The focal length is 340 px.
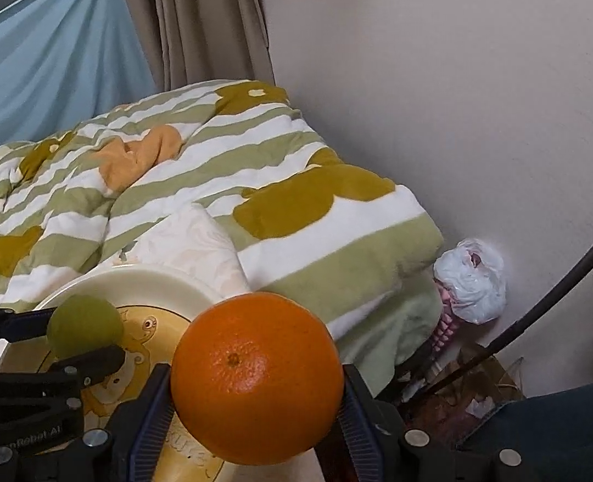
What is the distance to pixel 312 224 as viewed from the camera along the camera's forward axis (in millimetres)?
427

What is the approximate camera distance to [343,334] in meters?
0.420

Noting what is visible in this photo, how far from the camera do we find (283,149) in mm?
684

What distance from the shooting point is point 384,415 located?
3.22 inches

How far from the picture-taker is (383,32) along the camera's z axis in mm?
594

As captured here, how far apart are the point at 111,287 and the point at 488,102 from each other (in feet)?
1.896

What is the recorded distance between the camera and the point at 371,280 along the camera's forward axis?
16.07 inches

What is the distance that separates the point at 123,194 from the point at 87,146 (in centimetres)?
29.7

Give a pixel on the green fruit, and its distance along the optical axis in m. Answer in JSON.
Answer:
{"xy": [85, 327], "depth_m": 0.174}

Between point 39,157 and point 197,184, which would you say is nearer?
point 197,184

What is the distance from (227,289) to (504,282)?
54.2 cm

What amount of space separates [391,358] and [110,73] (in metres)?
1.385

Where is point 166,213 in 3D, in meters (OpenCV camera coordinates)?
(-0.242, -0.055, 0.600)

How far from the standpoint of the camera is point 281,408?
0.085 meters

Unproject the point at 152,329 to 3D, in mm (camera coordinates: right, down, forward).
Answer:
(-100, 60, 215)

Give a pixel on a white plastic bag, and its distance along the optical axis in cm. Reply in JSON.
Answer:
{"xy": [470, 289], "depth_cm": 55.6}

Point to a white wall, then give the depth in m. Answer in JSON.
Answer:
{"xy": [445, 77], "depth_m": 0.517}

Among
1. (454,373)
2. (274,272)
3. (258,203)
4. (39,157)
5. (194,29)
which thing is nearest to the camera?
(274,272)

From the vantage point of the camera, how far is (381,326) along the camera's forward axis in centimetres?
47.8

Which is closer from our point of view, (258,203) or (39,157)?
(258,203)
